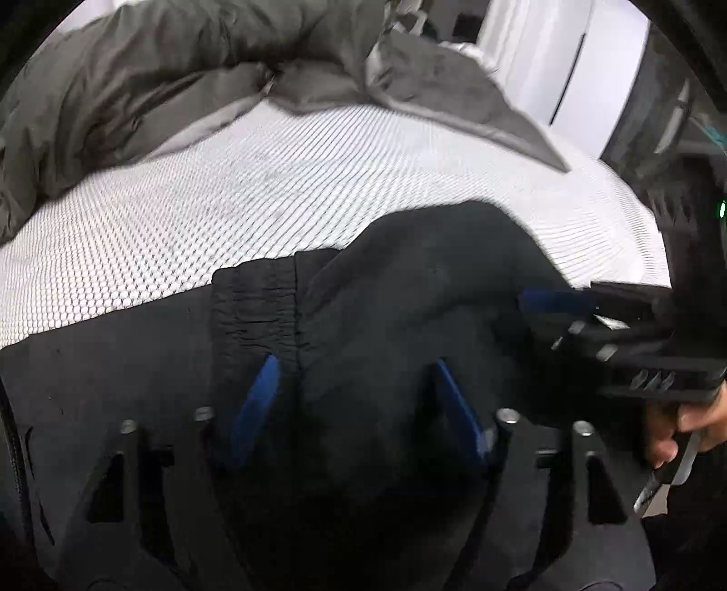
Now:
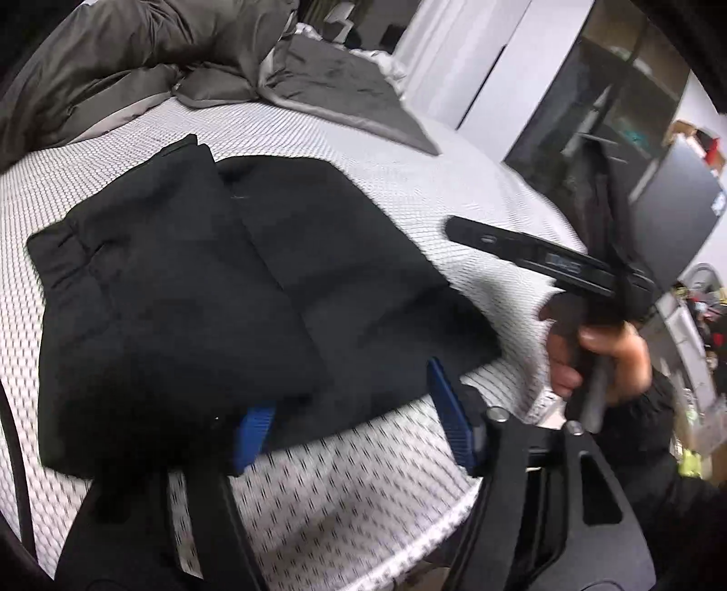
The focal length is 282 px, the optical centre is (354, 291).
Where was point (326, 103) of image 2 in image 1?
[446, 108]
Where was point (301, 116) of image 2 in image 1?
[423, 123]
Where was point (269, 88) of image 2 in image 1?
[381, 89]
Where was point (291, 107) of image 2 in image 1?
[410, 111]
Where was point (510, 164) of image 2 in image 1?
[605, 163]
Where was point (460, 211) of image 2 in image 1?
[602, 250]
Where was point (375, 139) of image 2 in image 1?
[507, 154]
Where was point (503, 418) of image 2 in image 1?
on the gripper
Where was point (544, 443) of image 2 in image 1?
on the gripper
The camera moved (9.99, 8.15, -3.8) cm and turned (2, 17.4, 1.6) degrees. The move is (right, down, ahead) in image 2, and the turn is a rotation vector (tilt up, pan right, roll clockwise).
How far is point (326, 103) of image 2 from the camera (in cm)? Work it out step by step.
Match in image 1: (446, 108)
Lens distortion: too large to triangulate
Estimated depth: about 58.0 cm
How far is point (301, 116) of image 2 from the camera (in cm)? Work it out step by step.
Match in image 1: (423, 123)
Lens distortion: too large to triangulate
Estimated depth: about 54.3 cm
